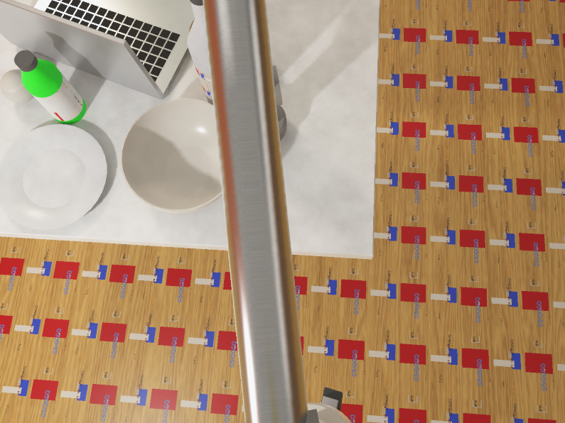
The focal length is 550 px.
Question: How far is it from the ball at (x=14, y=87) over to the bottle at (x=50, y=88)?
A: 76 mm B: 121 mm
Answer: B

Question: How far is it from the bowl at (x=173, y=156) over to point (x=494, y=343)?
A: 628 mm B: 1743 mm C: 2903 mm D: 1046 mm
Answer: D

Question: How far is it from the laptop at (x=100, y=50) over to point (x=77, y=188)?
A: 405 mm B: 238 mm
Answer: B

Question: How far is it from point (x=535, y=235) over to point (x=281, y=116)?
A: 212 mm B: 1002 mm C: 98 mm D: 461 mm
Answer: B

